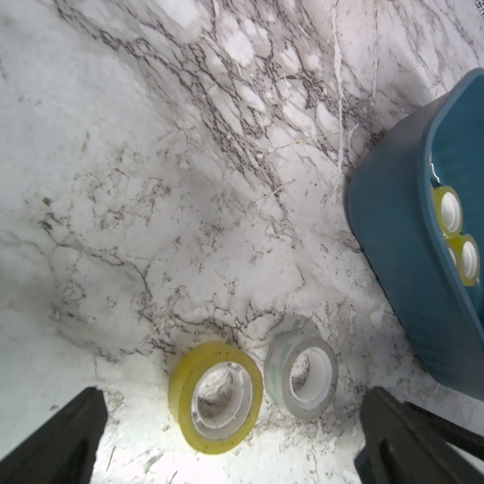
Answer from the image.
| gripper lateral delta to the yellow roll at (213, 434) | 8 mm left. |
| the teal storage box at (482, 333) sideways correction | 160 mm right. |
| fingertips to the teal storage box along approach axis | 67 mm. |
| forward reach from the gripper tips to the yellow roll at (213, 434) | 19 mm. |
